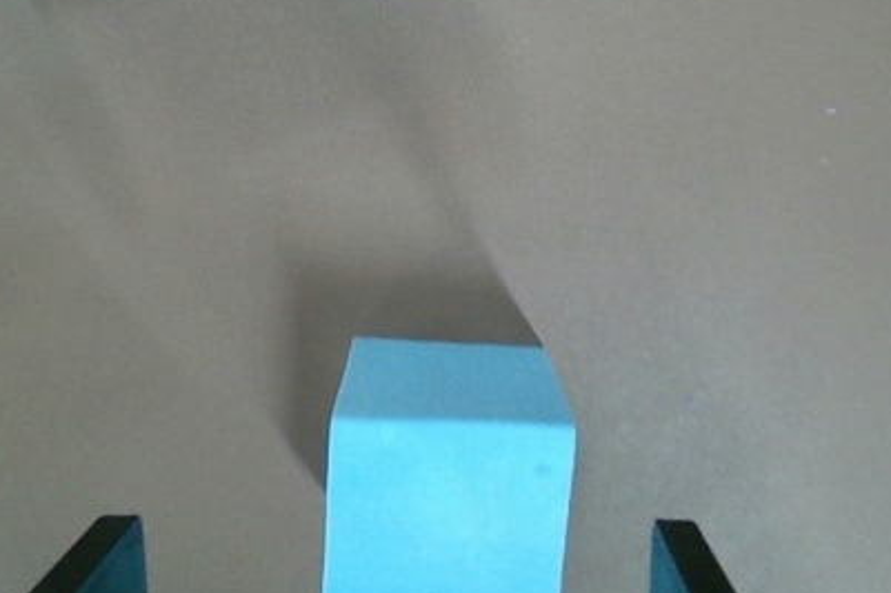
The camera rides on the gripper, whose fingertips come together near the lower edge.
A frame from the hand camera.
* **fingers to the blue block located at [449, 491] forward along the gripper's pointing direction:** 4.7 centimetres
